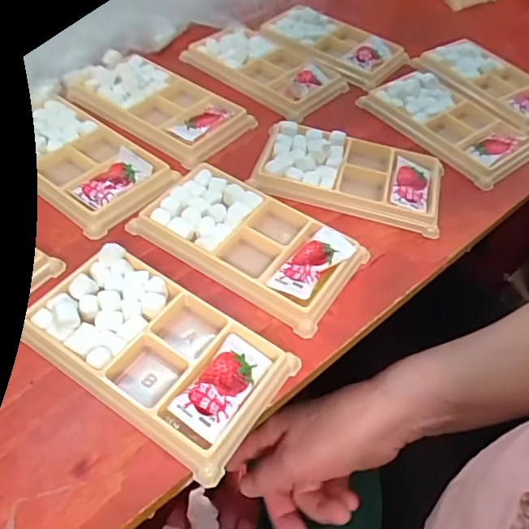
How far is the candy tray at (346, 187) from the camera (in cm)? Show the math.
Edges: (262, 151), (439, 199)
Real size ≈ 13.5 cm
Apparent size = √((439 − 262)² + (199 − 151)²) = 183 px
Focal length ≈ 510 px
Depth = focal length × real size / apparent size = 510 × 13.5 / 183 = 37.6 cm
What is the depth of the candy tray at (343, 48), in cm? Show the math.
Edges: (278, 15), (391, 75)
Real size ≈ 12.4 cm
Apparent size = √((391 − 278)² + (75 − 15)²) = 128 px
Depth = focal length × real size / apparent size = 510 × 12.4 / 128 = 49.4 cm
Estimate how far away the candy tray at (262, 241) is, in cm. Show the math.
Edges: (166, 190), (339, 295)
Real size ≈ 12.9 cm
Apparent size = √((339 − 166)² + (295 − 190)²) = 202 px
Depth = focal length × real size / apparent size = 510 × 12.9 / 202 = 32.6 cm
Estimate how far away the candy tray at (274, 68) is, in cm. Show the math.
Edges: (180, 55), (348, 89)
Real size ≈ 15.6 cm
Apparent size = √((348 − 180)² + (89 − 55)²) = 171 px
Depth = focal length × real size / apparent size = 510 × 15.6 / 171 = 46.5 cm
